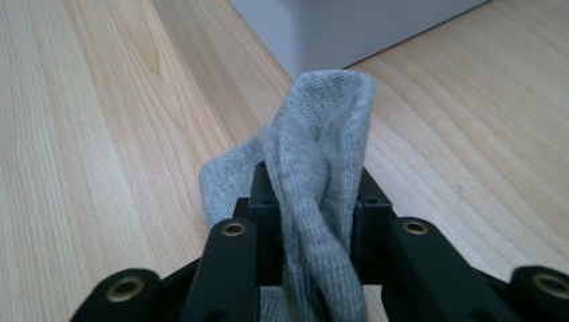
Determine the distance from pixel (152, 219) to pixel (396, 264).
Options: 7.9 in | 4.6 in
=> 4.6 in
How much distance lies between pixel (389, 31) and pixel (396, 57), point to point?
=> 0.7 in
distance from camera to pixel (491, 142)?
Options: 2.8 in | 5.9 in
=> 5.9 in
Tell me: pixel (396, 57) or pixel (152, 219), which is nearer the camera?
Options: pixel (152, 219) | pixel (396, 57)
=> pixel (152, 219)
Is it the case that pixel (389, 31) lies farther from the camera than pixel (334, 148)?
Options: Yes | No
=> Yes
